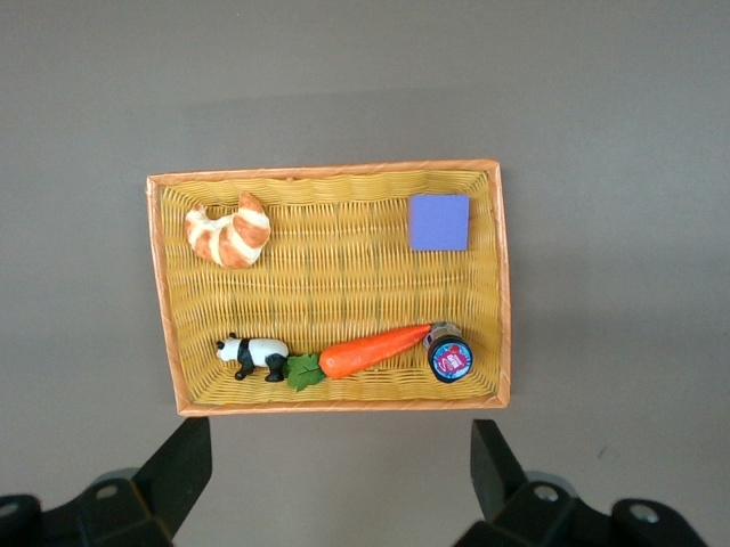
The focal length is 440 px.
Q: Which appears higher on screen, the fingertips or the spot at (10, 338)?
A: The spot at (10, 338).
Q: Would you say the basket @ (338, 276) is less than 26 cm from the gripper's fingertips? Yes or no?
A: No.
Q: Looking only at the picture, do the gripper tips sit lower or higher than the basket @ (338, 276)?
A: Lower.
